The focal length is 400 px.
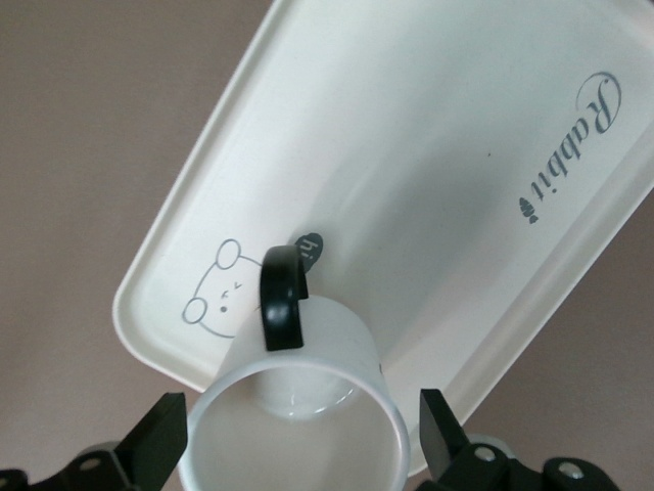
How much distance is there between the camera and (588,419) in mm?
259

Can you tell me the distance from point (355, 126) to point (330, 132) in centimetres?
1.4

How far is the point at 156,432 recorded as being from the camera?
124mm

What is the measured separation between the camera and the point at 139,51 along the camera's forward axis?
0.207m

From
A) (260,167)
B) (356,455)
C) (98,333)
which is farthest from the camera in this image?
(98,333)

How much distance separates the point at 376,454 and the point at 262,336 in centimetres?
7.7

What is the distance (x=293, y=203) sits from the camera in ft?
0.736

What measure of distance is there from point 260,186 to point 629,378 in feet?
0.861

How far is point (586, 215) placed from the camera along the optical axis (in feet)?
0.749

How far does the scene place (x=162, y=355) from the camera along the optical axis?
24.1 cm

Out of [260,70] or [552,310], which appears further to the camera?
[552,310]

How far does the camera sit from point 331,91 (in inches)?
8.32

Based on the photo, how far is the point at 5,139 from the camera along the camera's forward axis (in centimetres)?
21.6

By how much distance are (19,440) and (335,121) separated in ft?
0.936

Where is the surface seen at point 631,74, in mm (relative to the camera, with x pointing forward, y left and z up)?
(211, -162, 94)

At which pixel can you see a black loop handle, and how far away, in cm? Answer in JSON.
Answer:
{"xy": [281, 302], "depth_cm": 15.7}

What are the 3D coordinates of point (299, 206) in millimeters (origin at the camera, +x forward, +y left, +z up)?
(225, 17, 25)

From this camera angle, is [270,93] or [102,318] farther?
[102,318]
